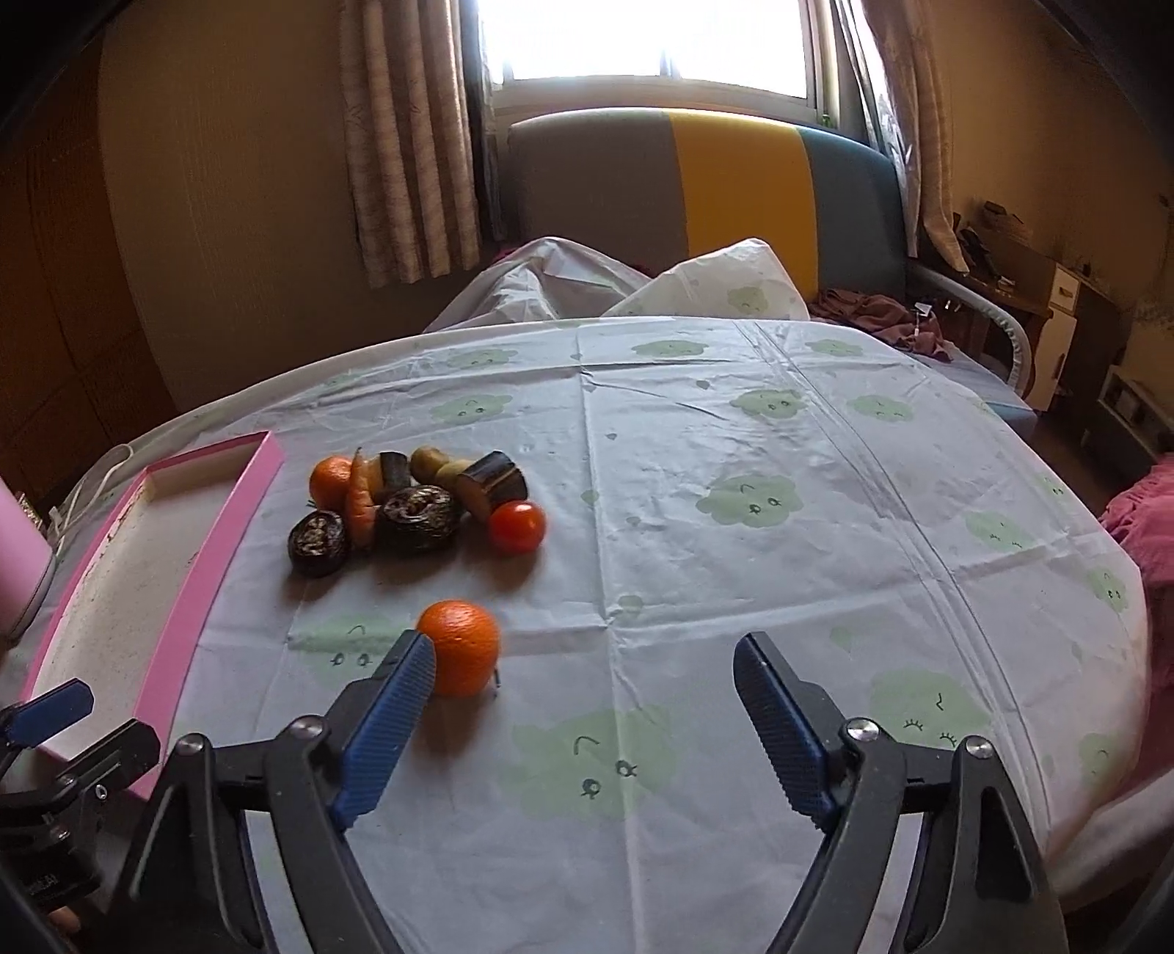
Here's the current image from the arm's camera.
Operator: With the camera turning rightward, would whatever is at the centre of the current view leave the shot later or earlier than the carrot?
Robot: later
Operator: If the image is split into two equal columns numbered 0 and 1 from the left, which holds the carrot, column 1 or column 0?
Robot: column 0
